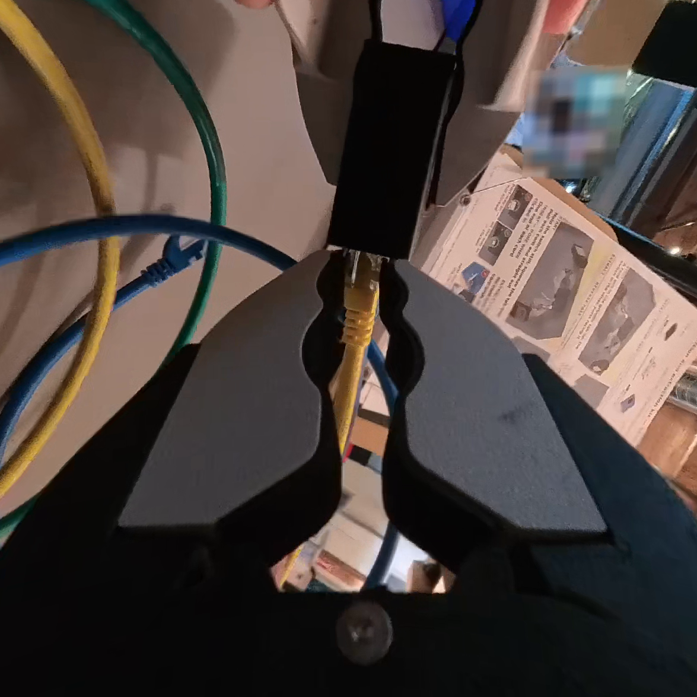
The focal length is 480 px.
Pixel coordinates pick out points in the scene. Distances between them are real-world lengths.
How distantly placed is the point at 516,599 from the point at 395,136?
10.5cm

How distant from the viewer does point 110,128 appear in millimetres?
149

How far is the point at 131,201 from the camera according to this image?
0.180m

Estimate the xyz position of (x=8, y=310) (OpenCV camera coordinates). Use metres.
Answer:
(-0.110, -0.014, 0.157)

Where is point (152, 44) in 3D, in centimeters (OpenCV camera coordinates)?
(-5.2, -8.3, 12.1)

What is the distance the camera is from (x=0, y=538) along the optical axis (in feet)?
0.670

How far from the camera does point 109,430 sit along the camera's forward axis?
0.263 feet

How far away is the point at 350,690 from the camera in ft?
0.164

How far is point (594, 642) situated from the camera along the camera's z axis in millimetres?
52

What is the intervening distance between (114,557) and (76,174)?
0.130 meters

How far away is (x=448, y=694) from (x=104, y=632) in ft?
0.123

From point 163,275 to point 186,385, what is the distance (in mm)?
120

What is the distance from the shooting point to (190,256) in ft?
0.641

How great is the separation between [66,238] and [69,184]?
0.028 meters

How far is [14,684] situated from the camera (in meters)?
0.055

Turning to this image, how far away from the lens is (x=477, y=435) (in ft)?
0.257

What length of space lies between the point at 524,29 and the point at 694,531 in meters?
0.104

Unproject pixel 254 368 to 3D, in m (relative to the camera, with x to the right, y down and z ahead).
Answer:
(-0.018, 0.003, 0.091)
